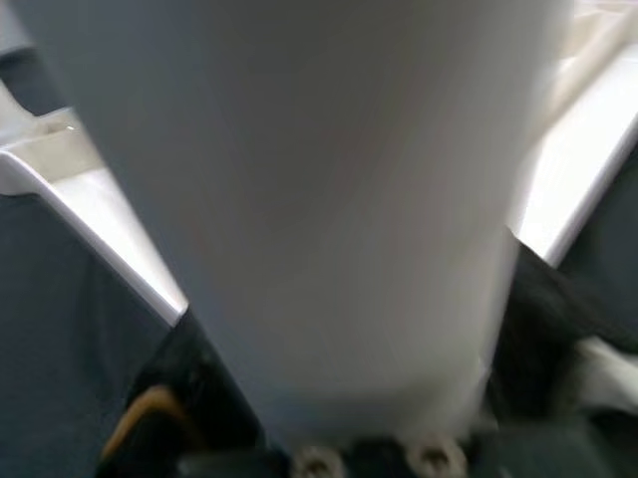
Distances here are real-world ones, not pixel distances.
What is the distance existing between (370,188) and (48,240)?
20.2 cm

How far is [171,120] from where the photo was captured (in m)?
0.055

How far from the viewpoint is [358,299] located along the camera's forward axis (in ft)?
0.208

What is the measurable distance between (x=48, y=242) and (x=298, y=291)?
0.190 metres

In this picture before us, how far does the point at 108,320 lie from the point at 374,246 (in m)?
0.150

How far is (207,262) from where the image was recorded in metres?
0.065

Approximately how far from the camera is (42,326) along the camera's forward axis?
166mm

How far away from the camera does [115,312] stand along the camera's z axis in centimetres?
17.3

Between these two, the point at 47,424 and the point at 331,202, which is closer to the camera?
the point at 331,202

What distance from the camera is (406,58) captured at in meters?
0.051

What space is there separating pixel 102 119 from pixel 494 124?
61 millimetres

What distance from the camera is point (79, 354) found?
0.158m

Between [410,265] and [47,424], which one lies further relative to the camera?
[47,424]

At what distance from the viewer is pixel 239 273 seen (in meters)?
0.063

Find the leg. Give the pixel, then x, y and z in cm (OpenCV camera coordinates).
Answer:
(329, 199), at (0.2, -0.5, 5.7)

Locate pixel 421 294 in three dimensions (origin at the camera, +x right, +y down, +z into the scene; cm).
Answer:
(1.7, 1.0, 6.5)

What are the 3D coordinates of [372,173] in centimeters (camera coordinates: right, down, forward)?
(0.8, -0.9, 5.7)

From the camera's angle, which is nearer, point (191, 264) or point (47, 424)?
point (191, 264)
